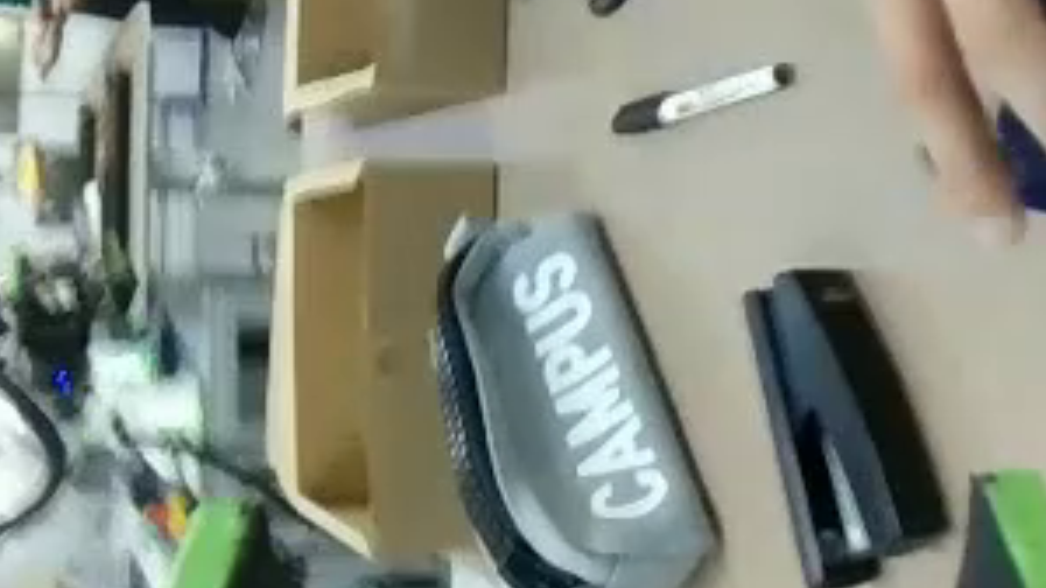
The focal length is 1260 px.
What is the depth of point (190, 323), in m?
2.499
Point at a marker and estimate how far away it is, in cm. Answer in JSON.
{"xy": [662, 110], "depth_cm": 58.8}
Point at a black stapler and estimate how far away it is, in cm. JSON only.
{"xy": [865, 491], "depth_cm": 42.1}
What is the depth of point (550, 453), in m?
0.582
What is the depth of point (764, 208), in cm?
52.9
